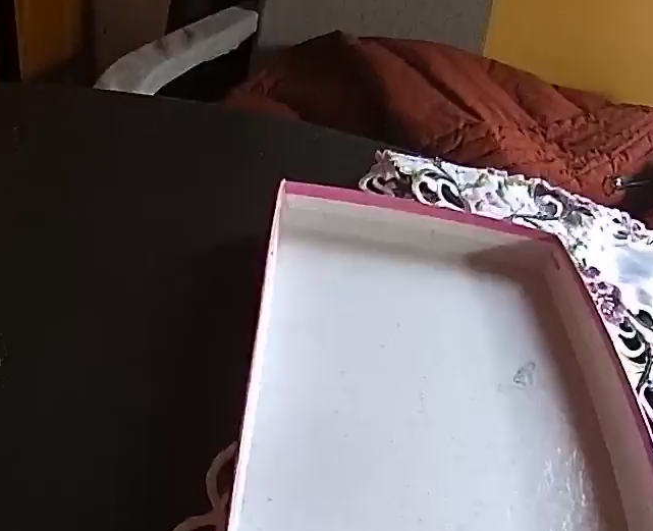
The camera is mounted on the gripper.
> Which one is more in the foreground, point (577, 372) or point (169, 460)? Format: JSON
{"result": "point (169, 460)"}
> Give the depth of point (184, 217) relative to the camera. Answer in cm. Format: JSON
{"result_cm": 39.6}
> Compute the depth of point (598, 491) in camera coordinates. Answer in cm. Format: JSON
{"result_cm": 26.2}
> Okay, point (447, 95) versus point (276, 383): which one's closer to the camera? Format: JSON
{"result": "point (276, 383)"}
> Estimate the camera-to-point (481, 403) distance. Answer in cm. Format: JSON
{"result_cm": 29.4}
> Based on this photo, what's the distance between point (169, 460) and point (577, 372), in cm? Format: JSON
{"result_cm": 22.6}
